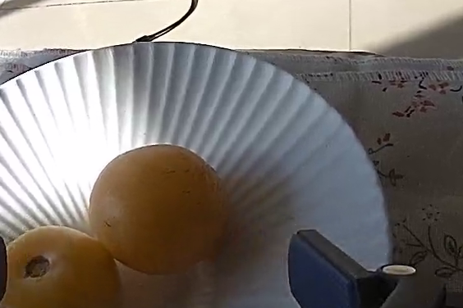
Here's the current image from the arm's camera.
Determine whether the big yellow fruit at (158, 207) is narrower than 3 cm. Write 1 for yes and 0 for no.
0
please estimate depth for the big yellow fruit at (158, 207)
In cm, please. Answer in a sentence.
I'd say 21 cm.
